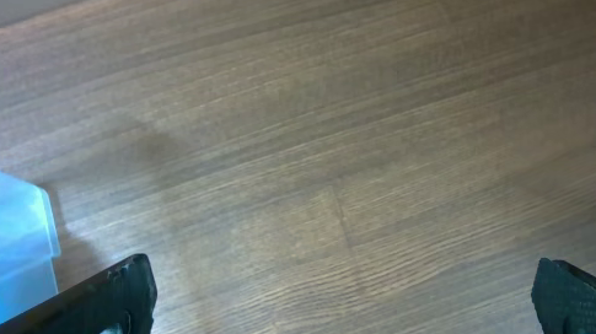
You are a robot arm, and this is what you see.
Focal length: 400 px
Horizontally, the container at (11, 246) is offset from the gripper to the left.
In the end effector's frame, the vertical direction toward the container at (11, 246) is down.
